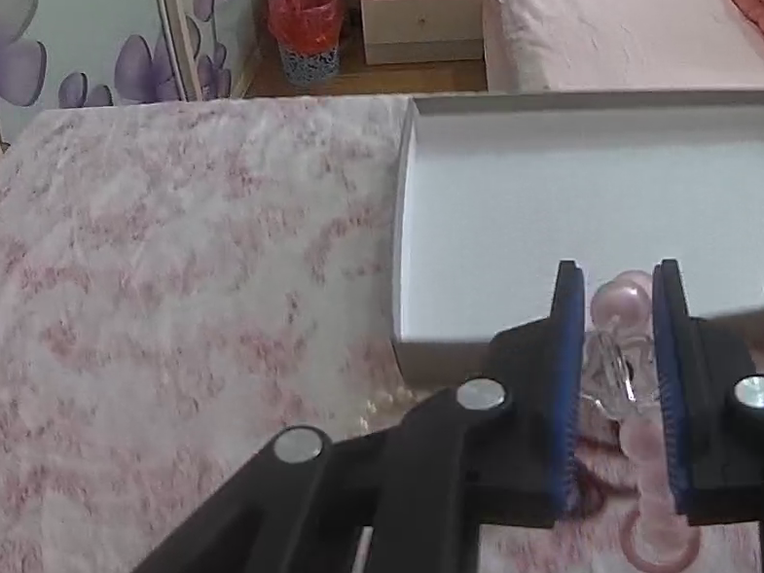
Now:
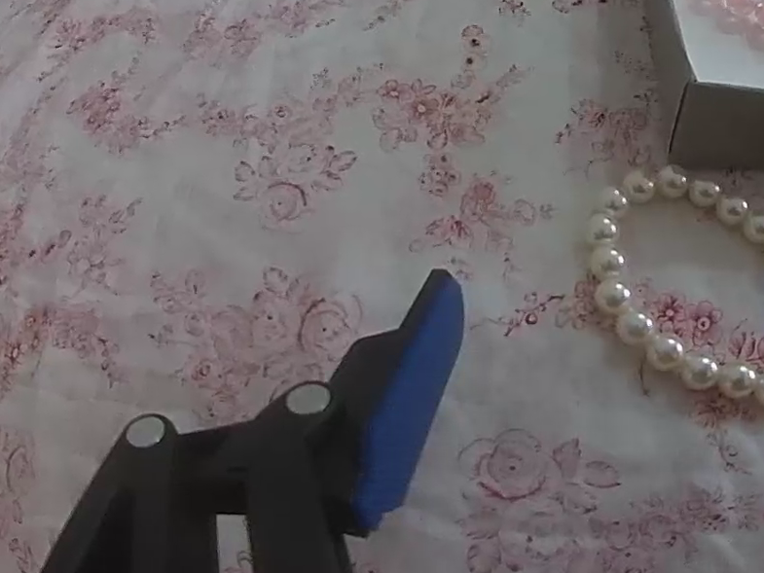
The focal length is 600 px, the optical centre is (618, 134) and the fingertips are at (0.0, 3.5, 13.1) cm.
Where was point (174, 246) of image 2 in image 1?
[121, 433]
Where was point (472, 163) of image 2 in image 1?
[291, 385]
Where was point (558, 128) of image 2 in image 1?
[341, 363]
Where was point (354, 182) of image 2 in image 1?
[224, 397]
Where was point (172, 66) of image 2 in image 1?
[107, 313]
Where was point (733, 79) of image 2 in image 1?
[440, 333]
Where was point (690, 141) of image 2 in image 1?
[411, 372]
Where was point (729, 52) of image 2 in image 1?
[451, 309]
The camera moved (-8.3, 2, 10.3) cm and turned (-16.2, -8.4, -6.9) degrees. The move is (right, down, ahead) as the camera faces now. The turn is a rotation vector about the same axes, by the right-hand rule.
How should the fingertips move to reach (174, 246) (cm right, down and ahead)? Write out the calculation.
In image 1: (121, 433)
Lens distortion: too large to triangulate
Depth: about 13.9 cm
Right of the camera: about -13.1 cm
Down from the camera: about 3.3 cm
Offset = (right, down, depth) - fingertips = (-13.1, 3.3, 13.9) - (0.0, 3.5, 13.1) = (-13.1, -0.2, 0.8) cm
Would the fingertips close on that exact spot? no
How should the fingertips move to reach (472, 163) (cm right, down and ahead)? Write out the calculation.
In image 1: (291, 385)
Lens distortion: too large to triangulate
Depth: about 17.1 cm
Right of the camera = (x - centre x) * depth / focal length = (472 - 618) * 17.1 / 600 = -4.2 cm
Down from the camera = (y - centre y) * depth / focal length = (163 - 134) * 17.1 / 600 = 0.8 cm
Offset = (right, down, depth) - fingertips = (-4.2, 0.8, 17.1) - (0.0, 3.5, 13.1) = (-4.2, -2.7, 4.0) cm
Would the fingertips close on that exact spot? no
